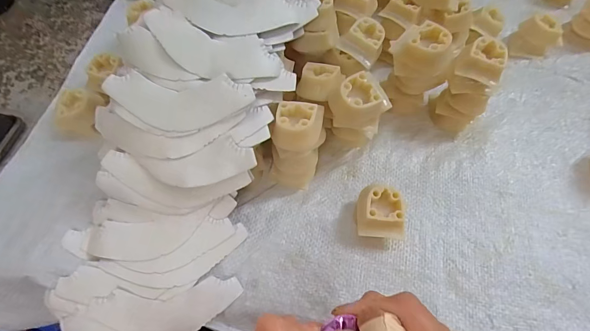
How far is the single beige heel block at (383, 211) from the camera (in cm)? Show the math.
Edges: (380, 184), (380, 238)
Actual size ≈ 4.5 cm
Size in the image = 238 − 184 = 54 px
Focal length ≈ 320 px
Depth = focal length × actual size / size in the image = 320 × 4.5 / 54 = 26.7 cm
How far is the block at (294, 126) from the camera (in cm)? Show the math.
Edges: (272, 128), (323, 128)
Actual size ≈ 3.9 cm
Size in the image = 323 − 272 = 51 px
Depth = focal length × actual size / size in the image = 320 × 3.9 / 51 = 24.5 cm
